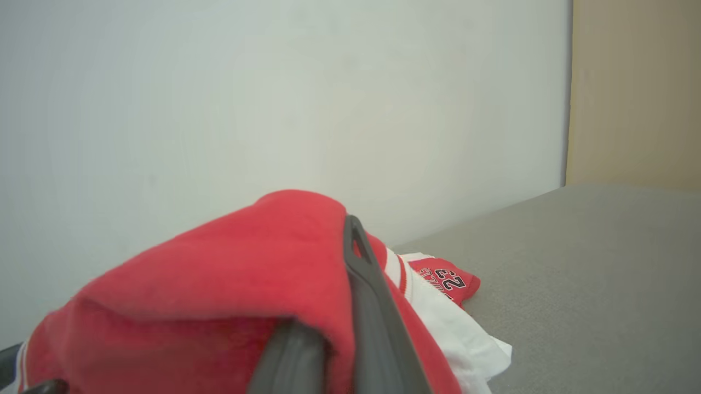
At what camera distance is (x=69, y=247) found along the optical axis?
47.1 centimetres

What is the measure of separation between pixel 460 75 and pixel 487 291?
1.966 feet

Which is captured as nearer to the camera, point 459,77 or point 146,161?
point 146,161

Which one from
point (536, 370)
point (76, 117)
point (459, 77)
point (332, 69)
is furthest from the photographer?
point (459, 77)

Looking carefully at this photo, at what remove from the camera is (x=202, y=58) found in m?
0.50

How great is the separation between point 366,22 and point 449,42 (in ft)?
0.78

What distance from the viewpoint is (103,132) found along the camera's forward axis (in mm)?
462

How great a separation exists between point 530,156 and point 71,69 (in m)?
1.22

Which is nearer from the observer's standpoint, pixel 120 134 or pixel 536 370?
pixel 536 370

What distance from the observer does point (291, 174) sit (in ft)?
2.03

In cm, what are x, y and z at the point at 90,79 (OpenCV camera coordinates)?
(-44.0, -19.6, 43.9)

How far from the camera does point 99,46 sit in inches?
17.11

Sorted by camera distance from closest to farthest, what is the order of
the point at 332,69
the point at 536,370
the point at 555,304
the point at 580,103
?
the point at 536,370
the point at 555,304
the point at 332,69
the point at 580,103

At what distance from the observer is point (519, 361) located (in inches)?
10.69

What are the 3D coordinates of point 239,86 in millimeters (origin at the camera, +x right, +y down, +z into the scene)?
(-221, -218, 538)

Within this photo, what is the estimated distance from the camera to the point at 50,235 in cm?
45.6

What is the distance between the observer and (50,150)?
43.5 cm

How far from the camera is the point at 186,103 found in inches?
19.93

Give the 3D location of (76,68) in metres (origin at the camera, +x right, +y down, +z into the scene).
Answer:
(-0.455, -0.211, 0.427)

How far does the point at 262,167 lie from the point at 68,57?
361 mm

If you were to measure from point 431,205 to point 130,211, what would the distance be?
2.380 feet

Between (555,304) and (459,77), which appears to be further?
(459,77)

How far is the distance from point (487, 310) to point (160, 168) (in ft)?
1.96
